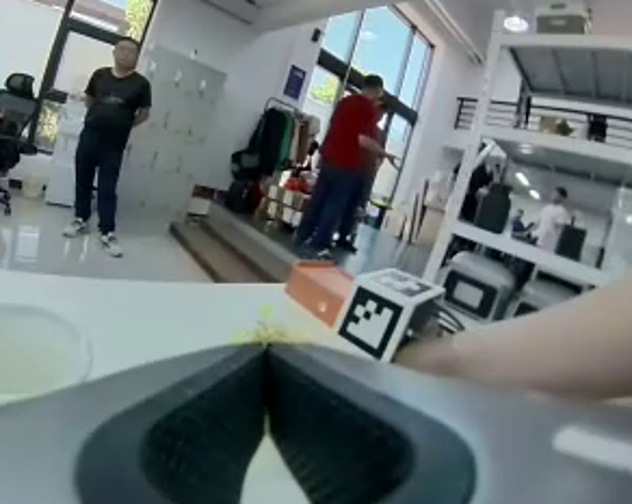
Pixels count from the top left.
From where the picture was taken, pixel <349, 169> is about 278 centimetres away.
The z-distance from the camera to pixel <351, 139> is 270 centimetres.
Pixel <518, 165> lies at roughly 167 centimetres from the camera.
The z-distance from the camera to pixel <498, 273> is 132 centimetres.
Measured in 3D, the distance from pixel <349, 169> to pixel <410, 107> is 419 centimetres.
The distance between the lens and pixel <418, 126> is 624 centimetres.
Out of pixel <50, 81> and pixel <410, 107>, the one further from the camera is pixel <410, 107>.
